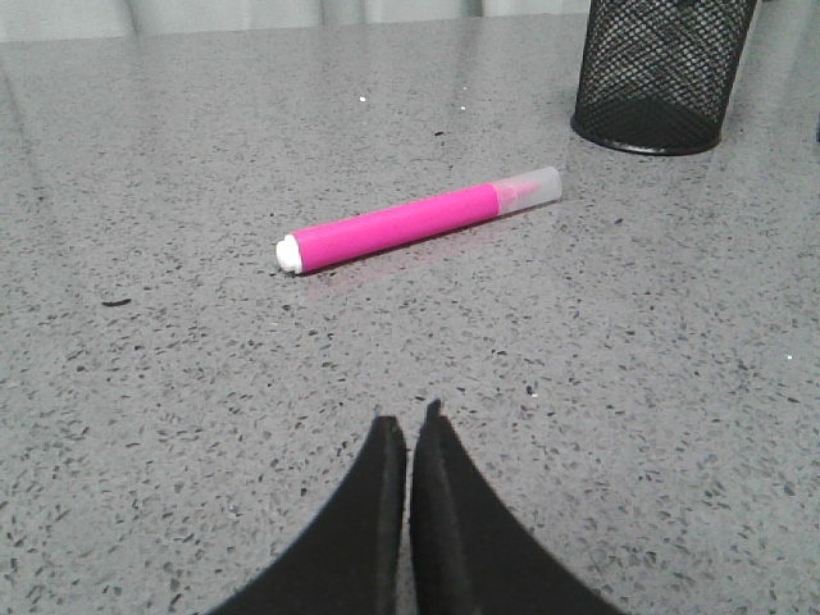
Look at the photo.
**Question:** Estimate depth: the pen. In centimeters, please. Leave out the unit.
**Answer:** 25.5

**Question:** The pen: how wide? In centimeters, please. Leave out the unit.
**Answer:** 1.6

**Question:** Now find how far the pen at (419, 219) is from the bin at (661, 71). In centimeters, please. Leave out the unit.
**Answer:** 15.9

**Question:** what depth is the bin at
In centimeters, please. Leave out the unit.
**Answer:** 31.8

